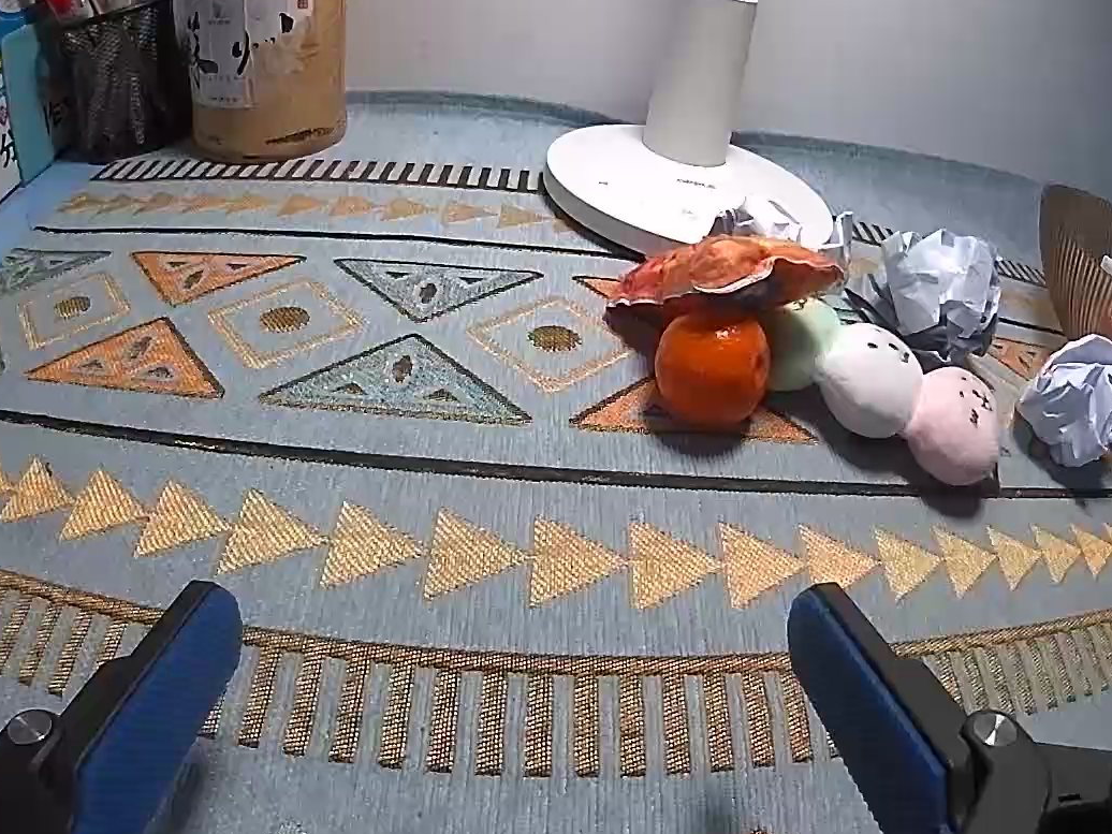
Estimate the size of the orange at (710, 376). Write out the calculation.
Actual size ≈ 3.5 cm
Edge pixels: (703, 426), (719, 314)
Size in the image = sqrt((719 - 703)^2 + (426 - 314)^2) = 113 px
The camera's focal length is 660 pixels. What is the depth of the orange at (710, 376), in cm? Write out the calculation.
Distance from the camera = focal length * actual size / size in the image = 660 * 3.5 / 113 = 20.4 cm
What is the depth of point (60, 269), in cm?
25.5
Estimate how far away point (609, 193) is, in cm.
30.4
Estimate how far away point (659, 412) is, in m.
0.218
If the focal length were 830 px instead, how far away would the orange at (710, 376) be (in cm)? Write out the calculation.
Distance from the camera = focal length * actual size / size in the image = 830 * 3.5 / 113 = 25.7 cm
